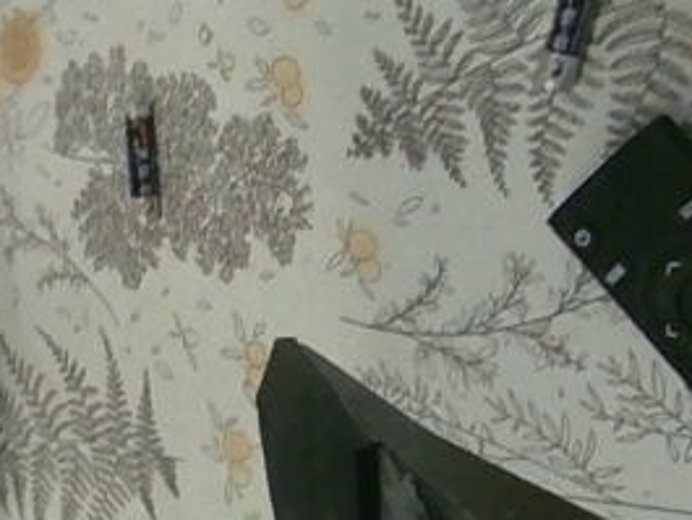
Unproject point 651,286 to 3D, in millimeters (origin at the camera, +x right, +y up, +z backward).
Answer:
(68, -6, -292)

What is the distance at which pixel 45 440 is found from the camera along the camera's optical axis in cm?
47.6

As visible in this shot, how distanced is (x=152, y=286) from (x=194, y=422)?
0.171ft

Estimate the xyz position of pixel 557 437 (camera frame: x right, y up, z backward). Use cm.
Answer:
(5.3, -4.7, -32.8)

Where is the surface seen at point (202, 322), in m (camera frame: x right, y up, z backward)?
(-0.052, -0.022, -0.406)

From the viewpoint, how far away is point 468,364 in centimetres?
34.1

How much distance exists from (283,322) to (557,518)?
0.953 ft

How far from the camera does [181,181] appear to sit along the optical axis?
1.316ft

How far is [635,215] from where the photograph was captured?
0.959 feet

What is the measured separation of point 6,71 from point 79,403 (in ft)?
0.466

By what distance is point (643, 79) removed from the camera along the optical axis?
0.976ft

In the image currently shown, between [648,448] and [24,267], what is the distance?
0.866 ft

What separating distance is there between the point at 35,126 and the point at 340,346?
0.550ft

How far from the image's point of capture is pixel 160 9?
0.394 m

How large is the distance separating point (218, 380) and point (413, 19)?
0.483 feet

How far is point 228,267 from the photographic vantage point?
39.3cm

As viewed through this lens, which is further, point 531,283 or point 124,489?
point 124,489

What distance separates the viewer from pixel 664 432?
0.310 metres

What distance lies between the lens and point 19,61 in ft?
1.470
